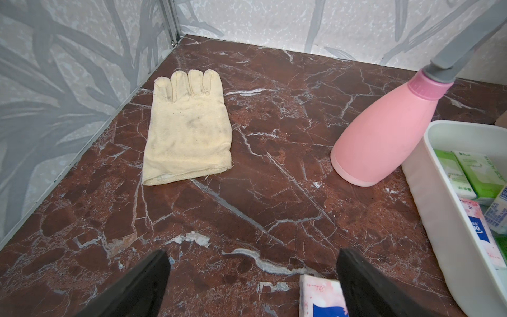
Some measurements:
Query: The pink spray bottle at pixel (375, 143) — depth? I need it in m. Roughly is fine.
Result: 0.21 meters
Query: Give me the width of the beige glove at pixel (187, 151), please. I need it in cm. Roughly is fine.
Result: 14 centimeters
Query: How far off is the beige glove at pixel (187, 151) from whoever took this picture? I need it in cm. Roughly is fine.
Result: 29 centimeters
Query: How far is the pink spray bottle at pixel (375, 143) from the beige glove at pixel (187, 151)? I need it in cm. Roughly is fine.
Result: 26 centimeters
